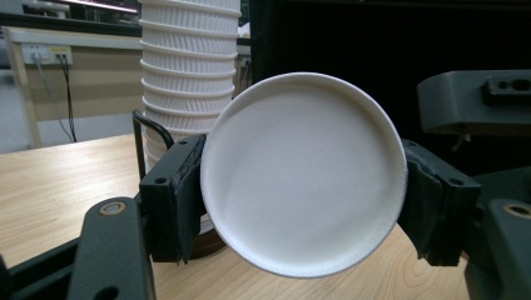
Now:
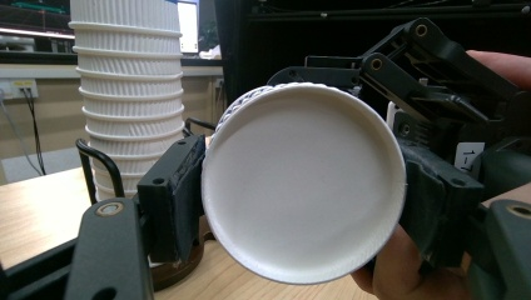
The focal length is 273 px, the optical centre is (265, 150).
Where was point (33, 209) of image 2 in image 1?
[79, 171]
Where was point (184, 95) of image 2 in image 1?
hidden
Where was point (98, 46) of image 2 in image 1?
[166, 22]
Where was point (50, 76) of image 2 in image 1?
[84, 45]
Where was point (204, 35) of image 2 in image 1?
hidden
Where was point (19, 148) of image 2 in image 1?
[53, 112]
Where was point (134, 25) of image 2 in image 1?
[201, 3]
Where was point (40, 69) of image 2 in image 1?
[76, 37]
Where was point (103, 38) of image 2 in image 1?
[171, 13]
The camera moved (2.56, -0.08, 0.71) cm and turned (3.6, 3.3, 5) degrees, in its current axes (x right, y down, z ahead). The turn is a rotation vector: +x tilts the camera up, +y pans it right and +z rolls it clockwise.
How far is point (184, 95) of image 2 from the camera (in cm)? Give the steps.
Same point in image 1: hidden, so can't triangulate
Depth ≈ 179.1 cm
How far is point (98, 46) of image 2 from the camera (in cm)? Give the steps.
Same point in image 1: (166, 22)
Lens distortion: small
Without the rotation = (166, 22) rotated by (-3.6, -3.3, -5) degrees = (141, 49)
Parallax in x = 141 − 98 = 43 px
Pixels from centre = 141 − 265 = -124 px
Depth = (focal length × move right − pixels from centre × move ahead) ÷ parallax = (273 × 2.56 − (-124) × 0.71) ÷ 43 = (698.88 − (-88.04)) ÷ 43 = 786.92 ÷ 43 = 18.3 cm
